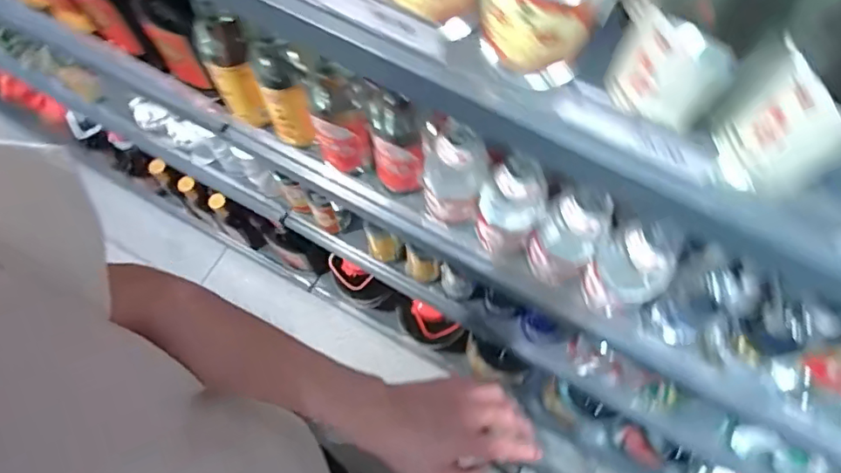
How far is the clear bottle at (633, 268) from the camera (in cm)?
60.0
